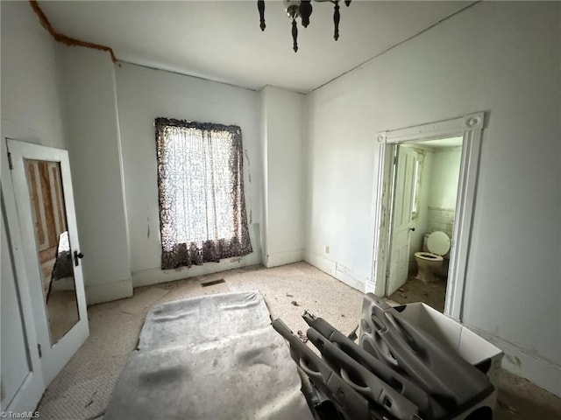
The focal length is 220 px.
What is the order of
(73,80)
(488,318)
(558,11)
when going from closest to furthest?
1. (558,11)
2. (488,318)
3. (73,80)

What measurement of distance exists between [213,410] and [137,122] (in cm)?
299

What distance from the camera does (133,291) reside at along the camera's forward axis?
278cm

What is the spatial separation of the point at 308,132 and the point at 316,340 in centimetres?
296

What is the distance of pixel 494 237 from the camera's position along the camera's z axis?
171cm

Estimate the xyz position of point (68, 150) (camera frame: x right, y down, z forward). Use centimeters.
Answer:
(-212, -59, 224)

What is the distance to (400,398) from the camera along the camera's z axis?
933 millimetres

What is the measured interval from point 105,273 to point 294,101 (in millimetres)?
3366

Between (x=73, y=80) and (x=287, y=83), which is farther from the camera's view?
(x=287, y=83)

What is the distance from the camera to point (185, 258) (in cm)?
311

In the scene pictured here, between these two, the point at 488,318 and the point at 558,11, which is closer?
the point at 558,11

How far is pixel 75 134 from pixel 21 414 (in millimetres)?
2246

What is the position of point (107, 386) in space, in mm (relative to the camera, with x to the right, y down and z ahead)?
(-1191, 1215, 1535)

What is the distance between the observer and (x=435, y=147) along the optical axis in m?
3.67

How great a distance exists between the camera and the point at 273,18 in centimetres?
185

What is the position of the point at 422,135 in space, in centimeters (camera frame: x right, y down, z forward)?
(134, -71, 211)

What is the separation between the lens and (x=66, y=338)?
1.75 metres

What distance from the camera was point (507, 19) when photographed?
5.10 feet

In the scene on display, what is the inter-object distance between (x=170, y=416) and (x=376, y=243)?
2346mm

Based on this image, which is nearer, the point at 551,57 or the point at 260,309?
the point at 551,57

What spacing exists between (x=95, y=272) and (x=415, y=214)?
449 centimetres

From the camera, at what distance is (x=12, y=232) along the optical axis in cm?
129

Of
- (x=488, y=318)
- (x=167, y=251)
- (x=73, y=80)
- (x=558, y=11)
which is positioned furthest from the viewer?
(x=167, y=251)
